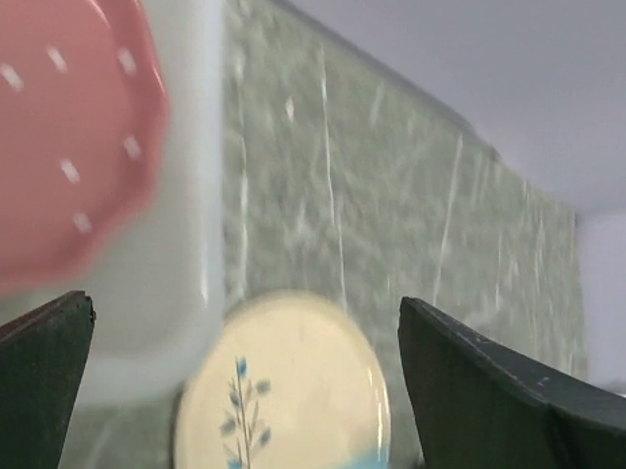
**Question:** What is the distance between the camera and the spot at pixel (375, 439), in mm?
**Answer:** around 463mm

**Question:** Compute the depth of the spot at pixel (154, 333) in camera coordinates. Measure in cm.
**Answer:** around 21.7cm

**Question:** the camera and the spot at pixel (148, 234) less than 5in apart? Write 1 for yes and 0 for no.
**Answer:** 0

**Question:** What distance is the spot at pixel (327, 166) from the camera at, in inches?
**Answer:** around 19.4in

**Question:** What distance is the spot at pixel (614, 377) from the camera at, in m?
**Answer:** around 0.815m

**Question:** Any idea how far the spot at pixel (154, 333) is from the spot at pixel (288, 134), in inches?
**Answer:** around 11.1in

